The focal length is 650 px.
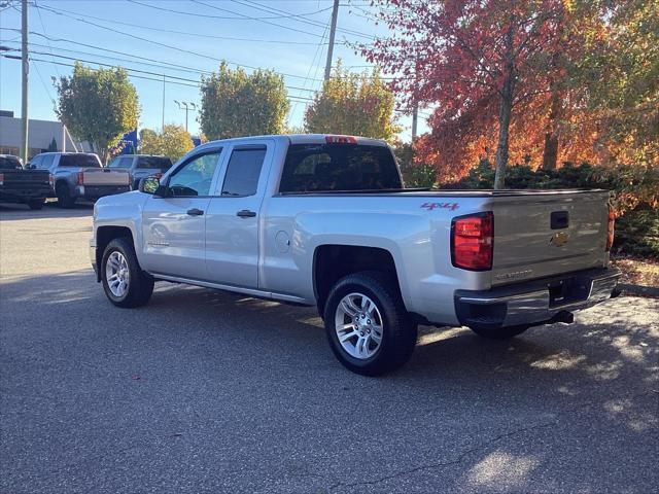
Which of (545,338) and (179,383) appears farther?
(545,338)

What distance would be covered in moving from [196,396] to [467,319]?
2066 millimetres

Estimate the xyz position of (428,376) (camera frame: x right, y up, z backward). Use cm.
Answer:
(82, -106, -530)

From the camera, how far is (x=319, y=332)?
21.9ft

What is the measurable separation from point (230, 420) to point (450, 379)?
1.87 meters

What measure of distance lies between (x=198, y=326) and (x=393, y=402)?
2.93m

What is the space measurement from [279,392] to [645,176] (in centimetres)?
619

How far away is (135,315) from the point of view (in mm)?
7445

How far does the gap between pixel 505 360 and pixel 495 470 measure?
7.17ft

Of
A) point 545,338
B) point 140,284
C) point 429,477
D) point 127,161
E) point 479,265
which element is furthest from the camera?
point 127,161

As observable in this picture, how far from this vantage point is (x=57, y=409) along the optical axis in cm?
456

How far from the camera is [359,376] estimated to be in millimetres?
5273

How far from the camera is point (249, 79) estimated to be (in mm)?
31672

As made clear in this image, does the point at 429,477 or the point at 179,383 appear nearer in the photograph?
the point at 429,477

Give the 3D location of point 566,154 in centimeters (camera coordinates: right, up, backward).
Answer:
(386, 150, -1049)

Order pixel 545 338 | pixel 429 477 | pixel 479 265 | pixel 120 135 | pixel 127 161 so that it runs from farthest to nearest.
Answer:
1. pixel 120 135
2. pixel 127 161
3. pixel 545 338
4. pixel 479 265
5. pixel 429 477

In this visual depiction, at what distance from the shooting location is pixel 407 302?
4.91 m

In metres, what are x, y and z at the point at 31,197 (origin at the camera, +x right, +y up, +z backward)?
(-10.14, 1.70, -21.95)

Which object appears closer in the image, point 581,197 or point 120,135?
point 581,197

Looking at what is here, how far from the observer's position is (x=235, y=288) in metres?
6.43

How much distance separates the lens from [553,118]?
1005 cm

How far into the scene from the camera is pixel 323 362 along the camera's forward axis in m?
5.66

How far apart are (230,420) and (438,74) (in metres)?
6.80
